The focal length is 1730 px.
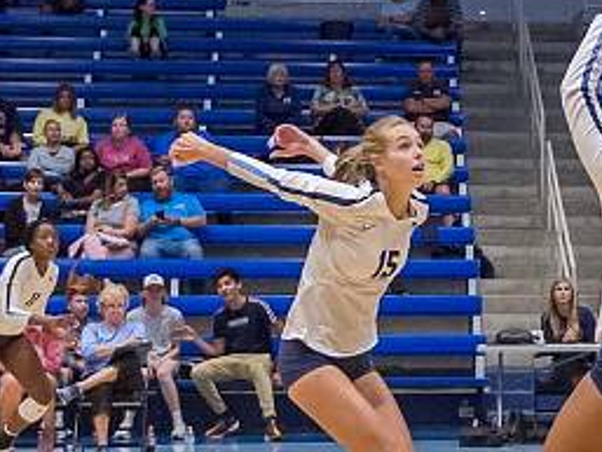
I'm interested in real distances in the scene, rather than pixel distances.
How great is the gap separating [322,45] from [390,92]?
1.32 meters

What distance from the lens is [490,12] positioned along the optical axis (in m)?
21.8

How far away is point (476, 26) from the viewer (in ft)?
69.0

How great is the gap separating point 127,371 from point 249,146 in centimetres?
420

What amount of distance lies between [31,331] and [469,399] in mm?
3745

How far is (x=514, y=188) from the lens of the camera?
1769cm

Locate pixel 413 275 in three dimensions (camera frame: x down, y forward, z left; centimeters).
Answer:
(45, 1569, -102)

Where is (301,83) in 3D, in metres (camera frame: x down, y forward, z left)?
(-1.56, 18.84, 0.00)

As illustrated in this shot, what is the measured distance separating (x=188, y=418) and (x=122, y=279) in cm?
152

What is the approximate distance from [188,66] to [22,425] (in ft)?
25.2

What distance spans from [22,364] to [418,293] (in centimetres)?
504

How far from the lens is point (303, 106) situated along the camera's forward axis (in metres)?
18.1

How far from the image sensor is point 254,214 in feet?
54.9

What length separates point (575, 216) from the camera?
56.7 feet

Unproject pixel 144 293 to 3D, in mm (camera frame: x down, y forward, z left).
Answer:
(552, 14266, 1269)

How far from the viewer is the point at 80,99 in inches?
733

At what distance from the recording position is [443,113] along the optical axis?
17687 millimetres

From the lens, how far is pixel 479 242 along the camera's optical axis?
17.0 metres
